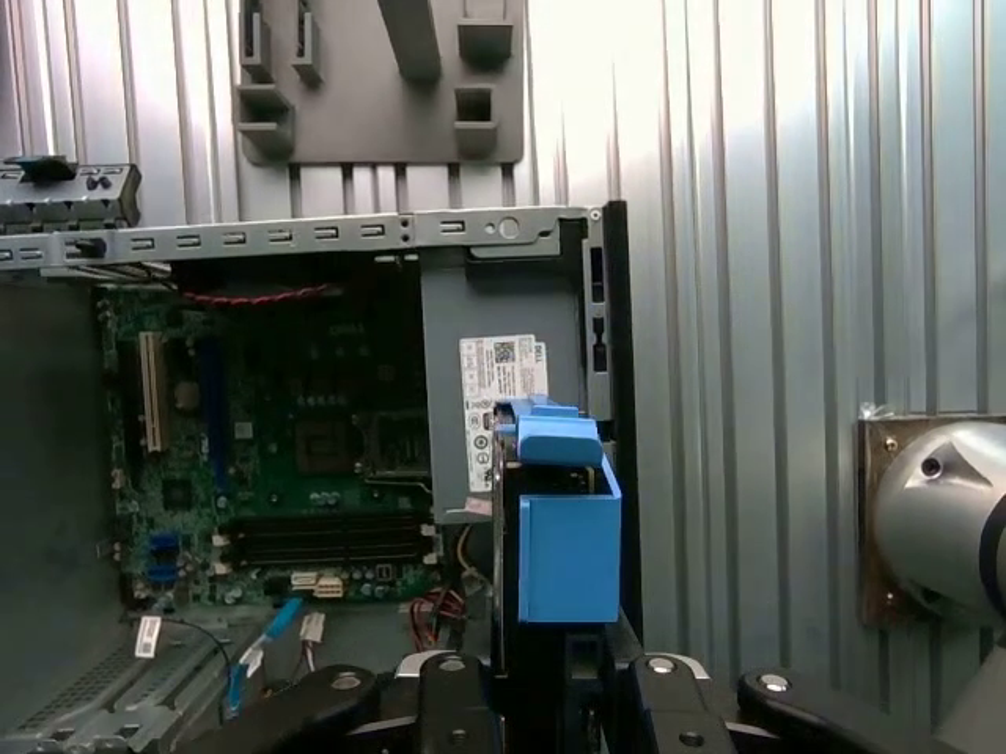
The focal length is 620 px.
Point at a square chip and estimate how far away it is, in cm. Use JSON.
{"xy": [176, 490], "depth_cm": 45.1}
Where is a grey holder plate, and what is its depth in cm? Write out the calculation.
Location: (326, 93)
Opposite edges: (241, 81), (522, 81)
Size in the image = 522 − 241 = 281 px
Actual size ≈ 20.4 cm
Distance from the camera = focal length × actual size ÷ size in the image = 620 × 20.4 ÷ 281 = 45.0 cm
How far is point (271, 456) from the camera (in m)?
0.451
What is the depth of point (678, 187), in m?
0.465
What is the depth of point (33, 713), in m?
0.361
